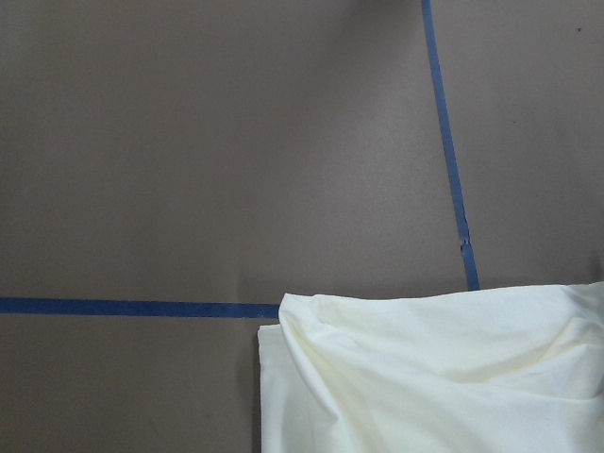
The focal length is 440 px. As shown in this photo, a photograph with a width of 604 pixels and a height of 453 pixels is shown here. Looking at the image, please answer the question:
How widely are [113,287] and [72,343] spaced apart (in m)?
0.04

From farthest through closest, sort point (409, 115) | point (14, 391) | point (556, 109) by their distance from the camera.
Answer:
point (556, 109) → point (409, 115) → point (14, 391)

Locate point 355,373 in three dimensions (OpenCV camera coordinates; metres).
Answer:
(0.035, 0.095, 0.290)

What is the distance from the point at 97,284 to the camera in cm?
29.4

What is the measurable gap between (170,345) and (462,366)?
20.2 centimetres

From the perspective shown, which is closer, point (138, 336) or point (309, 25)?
point (138, 336)

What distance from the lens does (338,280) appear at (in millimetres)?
323

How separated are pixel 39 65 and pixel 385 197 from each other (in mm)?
297

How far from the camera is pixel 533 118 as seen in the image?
1.398 feet

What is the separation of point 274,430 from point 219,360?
2.22 inches

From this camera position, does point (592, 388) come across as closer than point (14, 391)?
No

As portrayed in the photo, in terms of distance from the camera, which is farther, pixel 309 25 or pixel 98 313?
pixel 309 25

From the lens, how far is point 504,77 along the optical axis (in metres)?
0.44

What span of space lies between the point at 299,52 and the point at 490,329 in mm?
286

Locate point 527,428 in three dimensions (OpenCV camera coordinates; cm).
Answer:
(15.6, 13.9, 30.3)

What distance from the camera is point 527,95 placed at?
43.6 centimetres

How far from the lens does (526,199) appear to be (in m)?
0.39

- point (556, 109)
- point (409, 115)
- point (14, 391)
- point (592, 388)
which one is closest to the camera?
point (14, 391)

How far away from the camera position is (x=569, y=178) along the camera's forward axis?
40.6 centimetres

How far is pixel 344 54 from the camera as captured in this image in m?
0.41

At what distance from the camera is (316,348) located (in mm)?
289

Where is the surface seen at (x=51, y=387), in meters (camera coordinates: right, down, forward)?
(-0.154, 0.097, 0.268)

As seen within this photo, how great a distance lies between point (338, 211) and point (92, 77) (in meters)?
0.23
